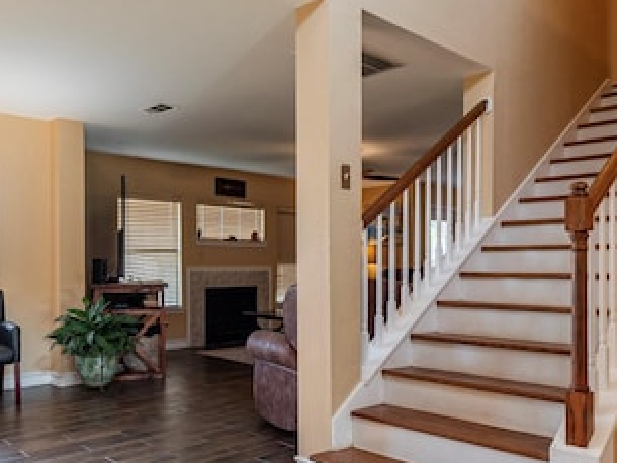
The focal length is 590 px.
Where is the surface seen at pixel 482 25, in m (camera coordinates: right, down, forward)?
(1.17, -1.38, 4.03)

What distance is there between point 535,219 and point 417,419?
76.3 inches

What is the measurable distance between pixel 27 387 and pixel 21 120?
8.12 ft

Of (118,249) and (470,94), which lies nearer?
(470,94)

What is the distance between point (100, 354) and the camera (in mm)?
5261

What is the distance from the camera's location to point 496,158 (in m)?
4.12

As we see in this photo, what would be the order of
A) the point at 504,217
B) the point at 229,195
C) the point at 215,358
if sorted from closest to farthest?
the point at 504,217 < the point at 215,358 < the point at 229,195

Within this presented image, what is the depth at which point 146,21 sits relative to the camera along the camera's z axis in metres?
3.34

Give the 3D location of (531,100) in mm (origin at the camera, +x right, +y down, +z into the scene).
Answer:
(1700, -993, 4536)

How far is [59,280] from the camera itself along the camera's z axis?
5.63m

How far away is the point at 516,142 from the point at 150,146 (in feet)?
13.9

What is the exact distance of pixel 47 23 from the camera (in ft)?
11.1

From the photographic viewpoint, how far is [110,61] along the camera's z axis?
13.2 feet

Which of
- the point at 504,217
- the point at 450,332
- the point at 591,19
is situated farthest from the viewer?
the point at 591,19

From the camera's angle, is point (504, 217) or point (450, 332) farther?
point (504, 217)

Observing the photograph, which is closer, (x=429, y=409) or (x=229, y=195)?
(x=429, y=409)

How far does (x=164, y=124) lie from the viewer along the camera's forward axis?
5789mm

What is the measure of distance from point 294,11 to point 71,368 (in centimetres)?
407

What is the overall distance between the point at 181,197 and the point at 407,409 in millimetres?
5697

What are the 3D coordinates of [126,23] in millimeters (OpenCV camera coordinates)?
(-1018, -1157, 3377)

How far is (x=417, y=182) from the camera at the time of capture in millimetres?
3593

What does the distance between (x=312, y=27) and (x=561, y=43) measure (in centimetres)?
286

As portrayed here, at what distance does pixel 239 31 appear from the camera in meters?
3.49
